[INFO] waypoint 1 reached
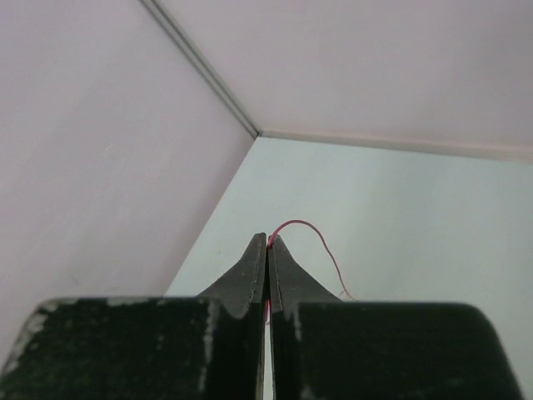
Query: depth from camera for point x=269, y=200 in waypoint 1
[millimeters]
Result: It's about 860 mm away.
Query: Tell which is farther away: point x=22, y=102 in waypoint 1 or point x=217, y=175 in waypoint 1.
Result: Point x=217, y=175 in waypoint 1, I'd say.
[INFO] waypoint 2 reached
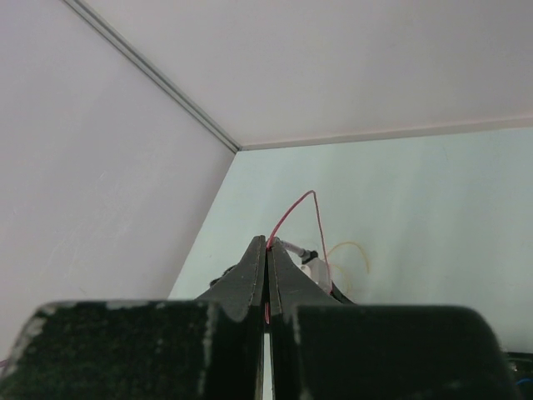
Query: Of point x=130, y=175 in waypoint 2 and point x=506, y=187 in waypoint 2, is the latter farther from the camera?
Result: Nope
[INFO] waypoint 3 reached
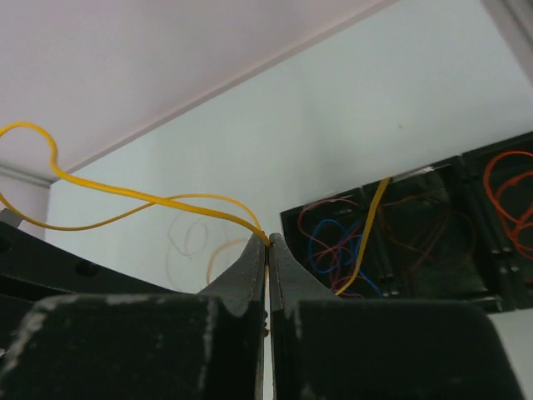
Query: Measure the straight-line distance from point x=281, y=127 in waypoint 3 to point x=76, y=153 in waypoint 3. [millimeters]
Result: It comes to 617 mm.
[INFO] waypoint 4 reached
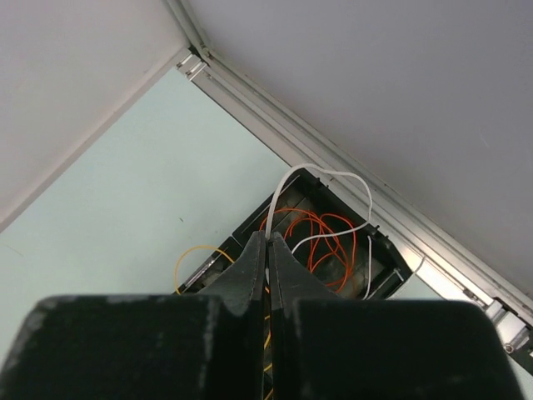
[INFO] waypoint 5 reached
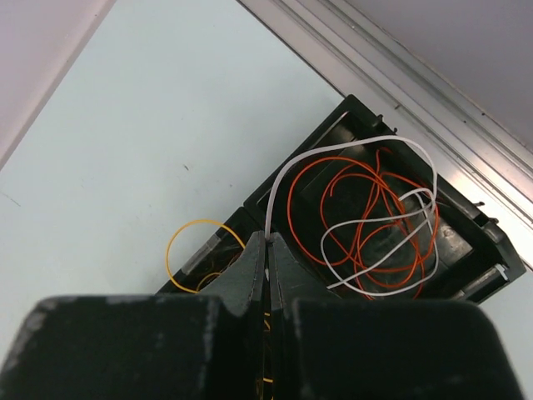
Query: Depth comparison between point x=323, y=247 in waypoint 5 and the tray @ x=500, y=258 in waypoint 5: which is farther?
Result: My answer is point x=323, y=247 in waypoint 5.
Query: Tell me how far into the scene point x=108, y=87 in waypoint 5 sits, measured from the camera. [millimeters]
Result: Close to 428 mm.
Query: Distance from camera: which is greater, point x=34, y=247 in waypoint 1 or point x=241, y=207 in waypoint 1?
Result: It's point x=241, y=207 in waypoint 1.
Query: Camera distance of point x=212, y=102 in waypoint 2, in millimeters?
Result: 980 mm or so.
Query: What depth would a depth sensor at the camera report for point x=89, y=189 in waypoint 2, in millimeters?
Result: It's about 844 mm away.
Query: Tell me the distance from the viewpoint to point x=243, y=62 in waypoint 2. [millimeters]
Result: Roughly 768 mm.
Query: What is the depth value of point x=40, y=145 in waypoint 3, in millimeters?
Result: It's about 840 mm away.
